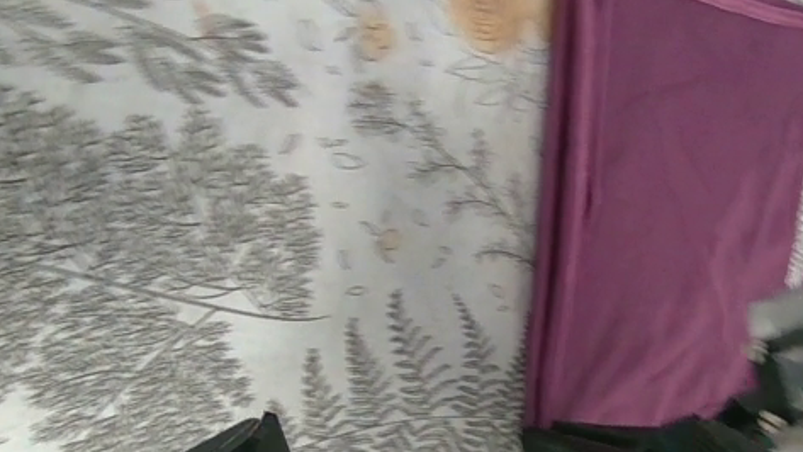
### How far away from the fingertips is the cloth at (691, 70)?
around 26.4 cm

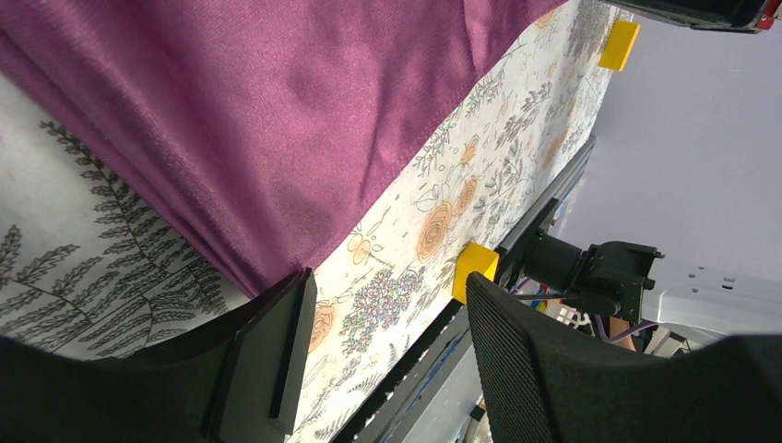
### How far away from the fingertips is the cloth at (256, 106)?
around 7.5 cm

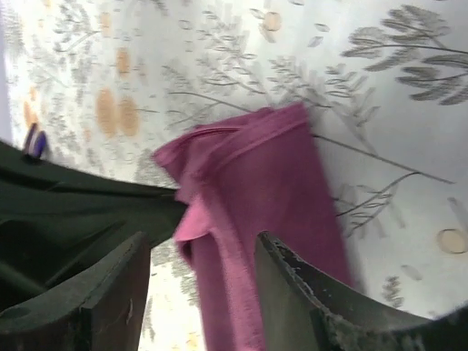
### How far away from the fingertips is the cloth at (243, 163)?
around 3.5 cm

